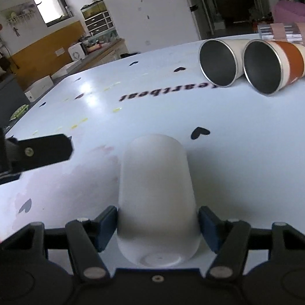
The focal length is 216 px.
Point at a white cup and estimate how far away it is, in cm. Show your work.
Position in the image: (157, 197)
Edges: (118, 206), (194, 196)
Span in pixels = √((194 − 118)² + (206 − 196)²) = 77 px
Physical span ≈ 4.8 cm
Depth = focal length × physical span ÷ span in pixels = 216 × 4.8 ÷ 77 = 13.5 cm
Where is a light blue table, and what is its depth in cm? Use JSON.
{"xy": [256, 159], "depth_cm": 20.4}
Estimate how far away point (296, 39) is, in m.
0.288
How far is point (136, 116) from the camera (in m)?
0.352
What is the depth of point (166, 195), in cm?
12.5
